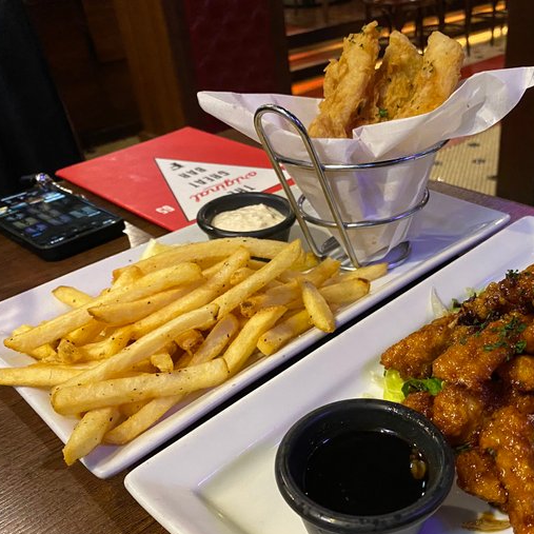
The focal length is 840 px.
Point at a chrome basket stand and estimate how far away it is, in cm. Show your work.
Location: (330, 197)
Edge pixels: (254, 115), (401, 262)
Size in pixels = √((401 - 254)² + (262 - 115)²) = 208 px
Physical size ≈ 12.2 cm
Depth = focal length × physical size / size in pixels = 840 × 12.2 / 208 = 49.3 cm
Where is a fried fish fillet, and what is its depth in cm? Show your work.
Location: (348, 84)
Edge pixels: (327, 137), (374, 21)
Size in pixels = √((374 - 327)² + (137 - 21)²) = 125 px
Physical size ≈ 7.0 cm
Depth = focal length × physical size / size in pixels = 840 × 7.0 / 125 = 47.0 cm
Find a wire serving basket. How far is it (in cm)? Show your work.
Location: (351, 197)
Edge pixels: (254, 125), (408, 229)
Size in pixels = √((408 - 254)² + (229 - 125)²) = 186 px
Physical size ≈ 10.5 cm
Depth = focal length × physical size / size in pixels = 840 × 10.5 / 186 = 47.4 cm
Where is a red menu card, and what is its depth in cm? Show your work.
Location: (174, 175)
Edge pixels: (60, 177), (271, 169)
Size in pixels = √((271 - 60)² + (177 - 169)²) = 211 px
Physical size ≈ 15.6 cm
Depth = focal length × physical size / size in pixels = 840 × 15.6 / 211 = 62.1 cm
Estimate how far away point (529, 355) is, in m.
0.410
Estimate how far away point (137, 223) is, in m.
0.566
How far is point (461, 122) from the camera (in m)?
0.457
